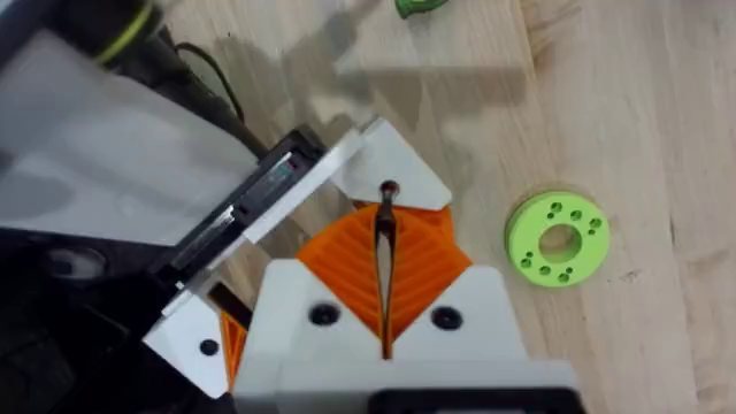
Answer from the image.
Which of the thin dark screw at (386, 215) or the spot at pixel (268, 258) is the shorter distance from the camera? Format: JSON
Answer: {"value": "thin dark screw at (386, 215)"}
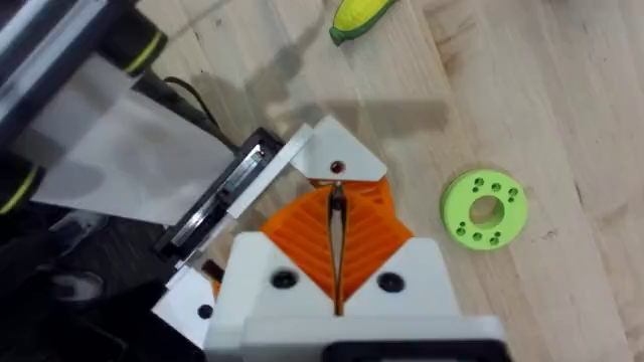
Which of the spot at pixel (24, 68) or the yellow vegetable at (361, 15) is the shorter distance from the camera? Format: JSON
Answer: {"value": "spot at pixel (24, 68)"}
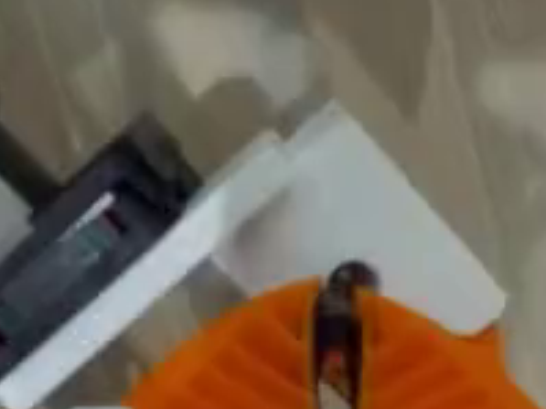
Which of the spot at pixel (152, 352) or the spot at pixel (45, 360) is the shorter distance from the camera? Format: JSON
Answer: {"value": "spot at pixel (45, 360)"}
